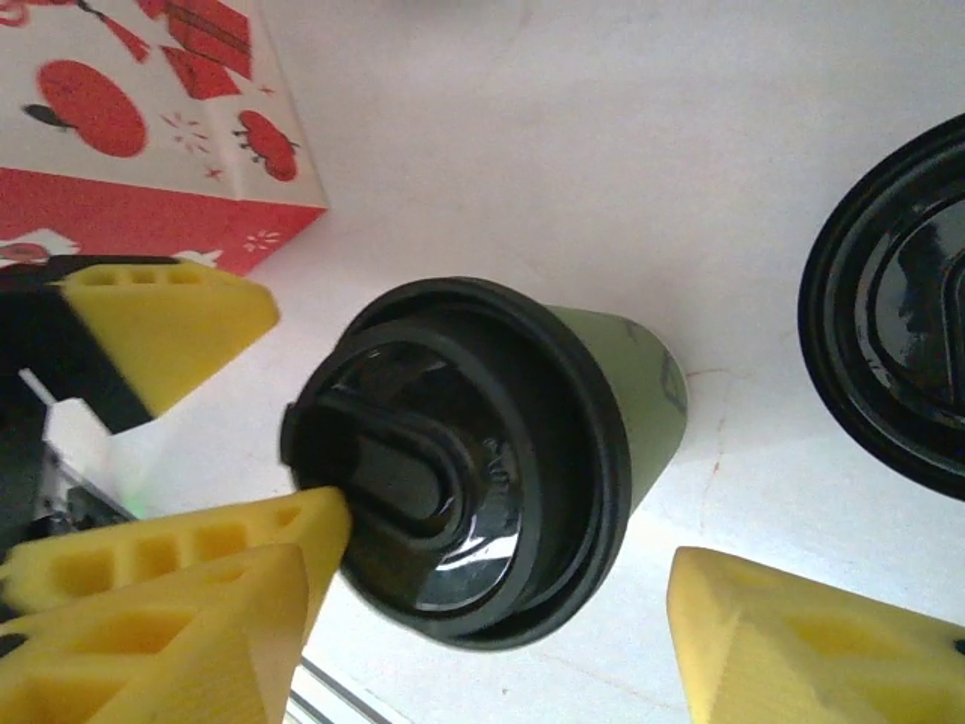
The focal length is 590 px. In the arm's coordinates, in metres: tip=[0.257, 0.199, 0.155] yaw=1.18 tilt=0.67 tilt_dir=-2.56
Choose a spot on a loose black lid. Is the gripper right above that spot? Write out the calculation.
Loose black lid: at (896, 331)
Going straight down, the gripper lands at: (579, 509)
Error right in the image ≈ 0.054 m
Error up in the image ≈ 0.035 m
Image right, in the arm's axes = (cos(yaw), sin(yaw)) = (cos(1.18), sin(1.18)) = (0.381, 0.925)
Image up, in the arm's axes = (-sin(yaw), cos(yaw)) = (-0.925, 0.381)
Move = error right · image right + error up · image up = 0.054 · (0.381, 0.925) + 0.035 · (-0.925, 0.381) = (-0.012, 0.063) m
Target = tip + move = (0.257, 0.199) + (-0.012, 0.063) = (0.245, 0.262) m
Distance to move = √((-0.012)² + 0.063²) = 0.064 m
Lined up (within 0.02 m)? 0.064 ≥ 0.02, so no
